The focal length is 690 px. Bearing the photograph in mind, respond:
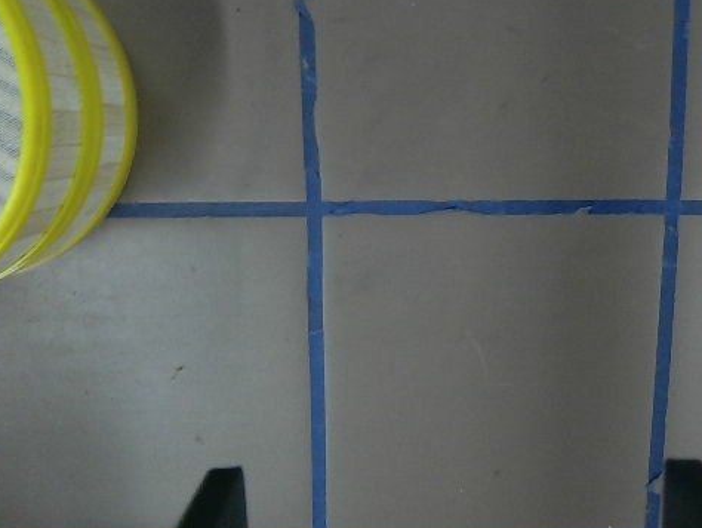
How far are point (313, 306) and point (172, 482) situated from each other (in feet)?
0.52

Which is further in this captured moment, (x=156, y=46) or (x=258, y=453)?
(x=258, y=453)

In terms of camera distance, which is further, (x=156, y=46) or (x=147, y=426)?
(x=147, y=426)

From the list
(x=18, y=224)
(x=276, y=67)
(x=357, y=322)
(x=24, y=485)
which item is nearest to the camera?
(x=18, y=224)

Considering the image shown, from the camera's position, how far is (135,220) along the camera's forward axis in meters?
0.45

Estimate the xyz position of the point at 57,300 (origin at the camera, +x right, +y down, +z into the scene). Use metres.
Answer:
(-0.193, 0.023, 0.467)

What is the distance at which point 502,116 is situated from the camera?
0.43 metres

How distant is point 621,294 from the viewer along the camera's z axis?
0.44 metres

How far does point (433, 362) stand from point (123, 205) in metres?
0.23

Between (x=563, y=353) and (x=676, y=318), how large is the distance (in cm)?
7.8

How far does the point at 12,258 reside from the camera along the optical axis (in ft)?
1.18

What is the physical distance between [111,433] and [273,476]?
0.371 ft

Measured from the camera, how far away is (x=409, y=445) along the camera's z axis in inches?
18.66

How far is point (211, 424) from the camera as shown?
479 millimetres

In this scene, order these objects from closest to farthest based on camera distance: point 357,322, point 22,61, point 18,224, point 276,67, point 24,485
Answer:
point 22,61 < point 18,224 < point 276,67 < point 357,322 < point 24,485

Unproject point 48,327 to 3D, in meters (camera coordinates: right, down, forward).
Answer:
(-0.200, 0.041, 0.471)

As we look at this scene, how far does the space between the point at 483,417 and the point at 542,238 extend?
0.13m

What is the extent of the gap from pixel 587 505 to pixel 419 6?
0.35 m

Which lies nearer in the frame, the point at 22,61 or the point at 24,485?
the point at 22,61

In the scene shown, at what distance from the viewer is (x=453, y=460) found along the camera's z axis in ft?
1.56

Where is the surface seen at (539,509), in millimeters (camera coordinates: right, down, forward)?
(131, 170, 478)

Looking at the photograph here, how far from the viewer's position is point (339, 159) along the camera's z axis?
43.9cm

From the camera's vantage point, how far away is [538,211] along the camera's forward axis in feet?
1.43
